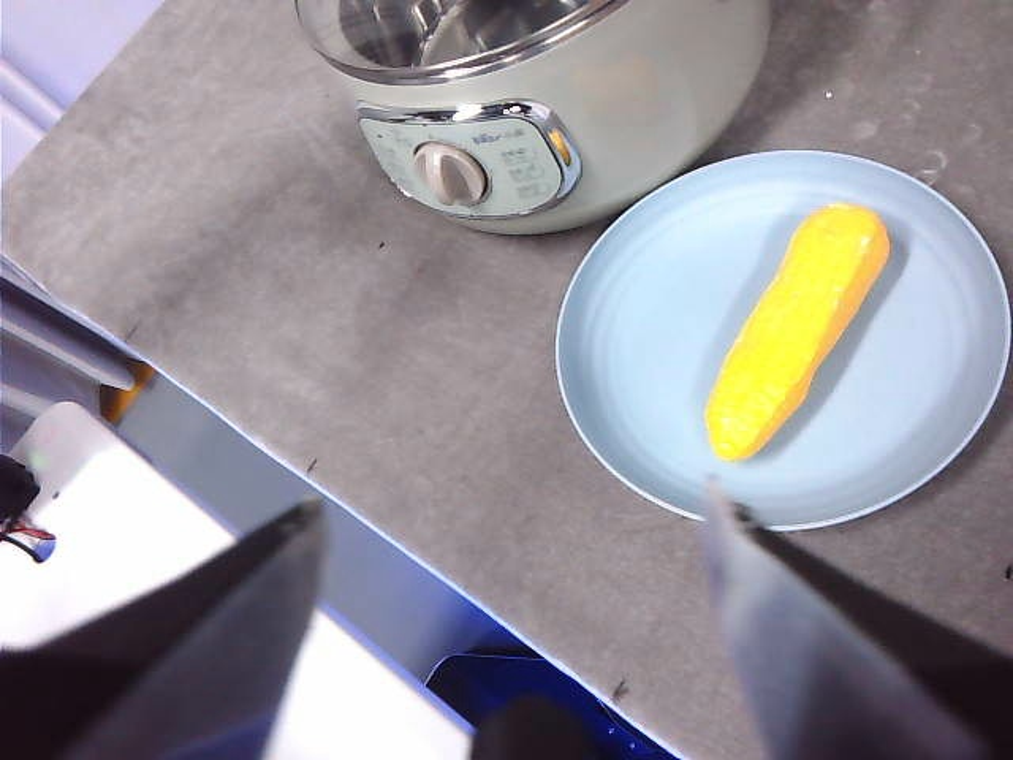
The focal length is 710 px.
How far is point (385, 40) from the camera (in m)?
0.413
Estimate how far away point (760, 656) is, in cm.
10.8
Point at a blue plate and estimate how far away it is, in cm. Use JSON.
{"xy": [662, 293], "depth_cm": 38.4}
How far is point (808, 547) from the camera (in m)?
0.306
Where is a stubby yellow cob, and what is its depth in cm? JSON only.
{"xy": [839, 249], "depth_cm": 32.0}
